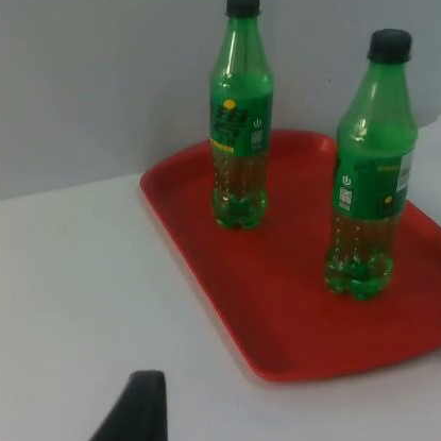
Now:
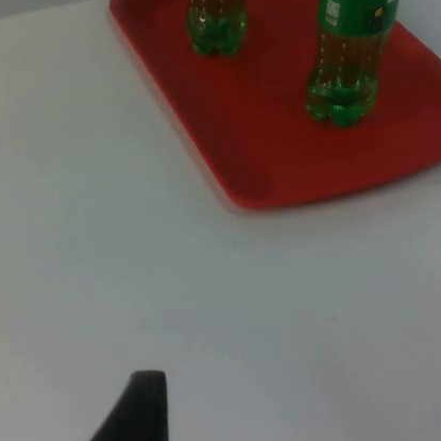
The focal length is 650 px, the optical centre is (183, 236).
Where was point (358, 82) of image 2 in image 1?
[374, 259]
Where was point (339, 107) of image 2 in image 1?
[357, 282]
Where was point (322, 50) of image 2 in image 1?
[338, 230]
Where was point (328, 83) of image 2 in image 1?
[345, 259]
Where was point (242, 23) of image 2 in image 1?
[263, 201]
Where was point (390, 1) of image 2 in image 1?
[399, 190]
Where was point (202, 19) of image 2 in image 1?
[225, 198]
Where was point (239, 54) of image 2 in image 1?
[260, 229]
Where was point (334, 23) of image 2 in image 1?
[347, 208]
